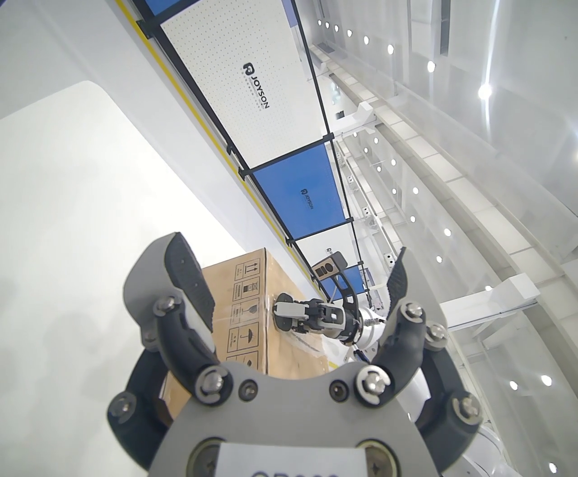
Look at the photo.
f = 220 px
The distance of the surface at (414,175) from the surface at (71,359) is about 746 centimeters.
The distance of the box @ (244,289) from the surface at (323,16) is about 1042 centimeters.
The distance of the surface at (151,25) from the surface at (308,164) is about 181 centimeters.
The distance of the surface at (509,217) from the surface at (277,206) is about 510 centimeters.
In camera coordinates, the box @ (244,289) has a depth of 35 centimeters.
